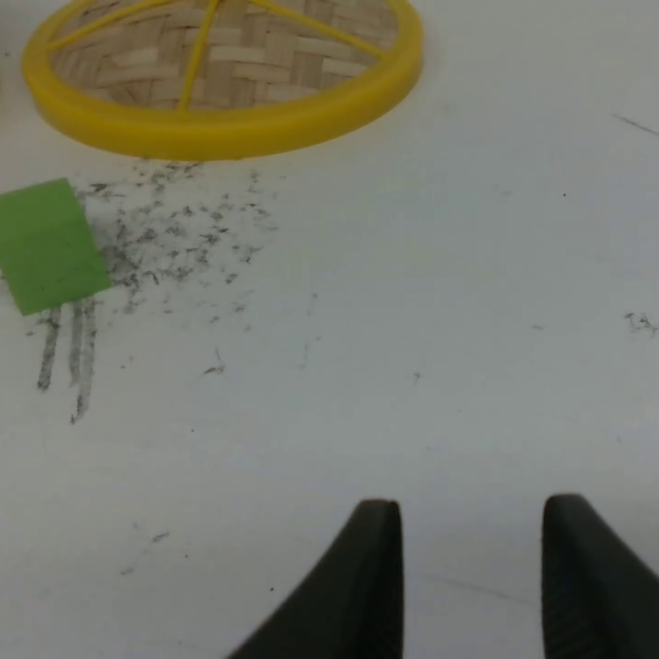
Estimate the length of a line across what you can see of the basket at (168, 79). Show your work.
Real size ≈ 21.0 cm
Opposite edges: (27, 80), (416, 80)
Size in pixels = 416 - 27 = 389 px
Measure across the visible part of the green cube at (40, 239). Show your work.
Real size ≈ 4.6 cm
Opposite edges: (21, 189), (65, 302)
Size in pixels = √((65 - 21)² + (302 - 189)²) = 121 px
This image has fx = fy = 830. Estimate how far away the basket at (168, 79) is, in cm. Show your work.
Distance = focal length × real size / size in pixels = 830 × 21.0 / 389 = 44.8 cm
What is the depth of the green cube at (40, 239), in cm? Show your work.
Distance = focal length × real size / size in pixels = 830 × 4.6 / 121 = 31.6 cm
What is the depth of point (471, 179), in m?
0.407
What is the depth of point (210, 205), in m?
0.387
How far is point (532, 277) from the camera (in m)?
0.351
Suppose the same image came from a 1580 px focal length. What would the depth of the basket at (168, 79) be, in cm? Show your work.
Distance = focal length × real size / size in pixels = 1580 × 21.0 / 389 = 85.3 cm
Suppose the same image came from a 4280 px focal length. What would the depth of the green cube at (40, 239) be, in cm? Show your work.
Distance = focal length × real size / size in pixels = 4280 × 4.6 / 121 = 162.7 cm
